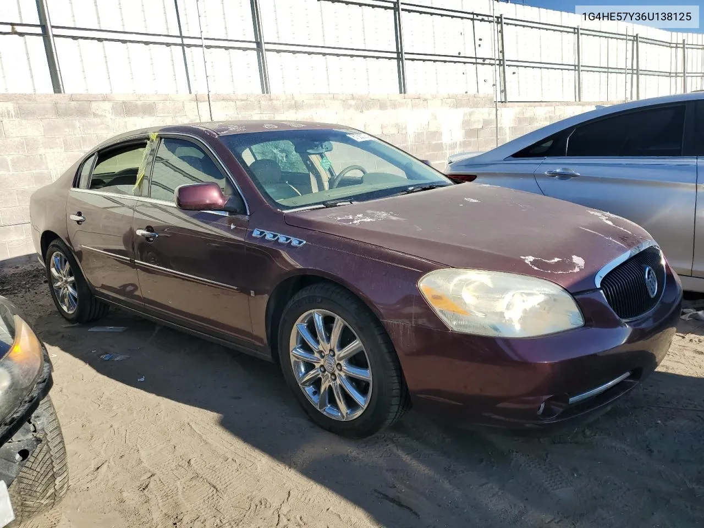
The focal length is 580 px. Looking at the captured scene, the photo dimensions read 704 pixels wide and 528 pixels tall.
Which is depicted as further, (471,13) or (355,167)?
(471,13)

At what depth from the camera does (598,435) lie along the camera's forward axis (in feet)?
8.92

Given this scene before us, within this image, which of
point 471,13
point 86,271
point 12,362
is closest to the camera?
point 12,362

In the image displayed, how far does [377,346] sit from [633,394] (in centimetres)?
153

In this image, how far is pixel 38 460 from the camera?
219cm

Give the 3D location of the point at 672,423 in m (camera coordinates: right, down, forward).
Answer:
(1.55, 0.77, 2.78)

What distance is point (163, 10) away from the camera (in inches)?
395

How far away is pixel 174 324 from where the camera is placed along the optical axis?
3.78 m

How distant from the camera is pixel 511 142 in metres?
4.92

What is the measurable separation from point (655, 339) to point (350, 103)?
8423 millimetres

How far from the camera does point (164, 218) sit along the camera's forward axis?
3574 mm

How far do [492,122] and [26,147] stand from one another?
9.62m

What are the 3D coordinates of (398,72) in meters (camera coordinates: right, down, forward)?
(0.99, -4.06, 12.25)

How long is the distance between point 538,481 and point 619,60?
66.9ft

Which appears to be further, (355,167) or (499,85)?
(499,85)

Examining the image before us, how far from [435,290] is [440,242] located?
264 mm

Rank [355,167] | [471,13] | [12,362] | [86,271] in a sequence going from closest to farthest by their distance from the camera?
[12,362], [355,167], [86,271], [471,13]

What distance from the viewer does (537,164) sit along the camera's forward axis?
182 inches

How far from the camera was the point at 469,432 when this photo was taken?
283 cm

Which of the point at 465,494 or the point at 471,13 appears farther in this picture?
the point at 471,13

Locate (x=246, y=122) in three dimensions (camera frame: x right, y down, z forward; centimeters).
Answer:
(-72, -97, 394)

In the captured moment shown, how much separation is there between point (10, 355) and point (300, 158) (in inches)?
77.1

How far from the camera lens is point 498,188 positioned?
3.71m
